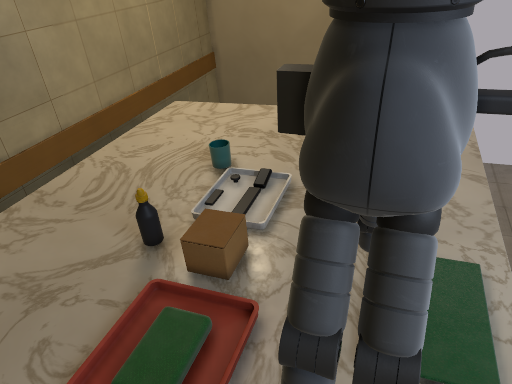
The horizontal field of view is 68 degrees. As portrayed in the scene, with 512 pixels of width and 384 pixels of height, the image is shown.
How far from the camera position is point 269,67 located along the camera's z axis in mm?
2873

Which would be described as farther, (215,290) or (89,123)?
(89,123)

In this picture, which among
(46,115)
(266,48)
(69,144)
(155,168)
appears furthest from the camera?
(266,48)

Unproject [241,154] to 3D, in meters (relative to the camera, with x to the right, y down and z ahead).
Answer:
(-0.059, -0.153, 1.558)

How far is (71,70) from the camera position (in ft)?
5.72

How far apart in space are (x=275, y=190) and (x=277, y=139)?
43.3 centimetres

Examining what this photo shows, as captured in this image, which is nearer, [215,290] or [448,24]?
[448,24]

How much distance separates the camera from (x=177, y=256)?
104.7 cm

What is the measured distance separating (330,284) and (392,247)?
0.03m

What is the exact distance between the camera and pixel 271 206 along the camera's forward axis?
120.6 centimetres

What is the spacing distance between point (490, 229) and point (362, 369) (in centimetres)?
107.3

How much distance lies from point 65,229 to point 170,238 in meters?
0.36

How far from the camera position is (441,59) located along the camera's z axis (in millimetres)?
131

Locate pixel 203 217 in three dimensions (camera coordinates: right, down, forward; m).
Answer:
(-0.138, 0.067, 1.009)

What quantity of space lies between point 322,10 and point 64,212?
2.10m

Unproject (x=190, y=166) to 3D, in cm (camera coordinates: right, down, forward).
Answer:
(-25.7, -10.0, 150.3)

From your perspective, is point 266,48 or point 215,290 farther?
point 266,48

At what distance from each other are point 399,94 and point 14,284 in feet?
3.76

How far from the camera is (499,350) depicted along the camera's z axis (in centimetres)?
73.5

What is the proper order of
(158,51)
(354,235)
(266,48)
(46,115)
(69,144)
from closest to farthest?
1. (354,235)
2. (46,115)
3. (69,144)
4. (158,51)
5. (266,48)

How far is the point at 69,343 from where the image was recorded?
2.720 ft

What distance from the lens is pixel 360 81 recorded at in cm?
12.8

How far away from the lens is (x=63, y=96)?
172.1 centimetres
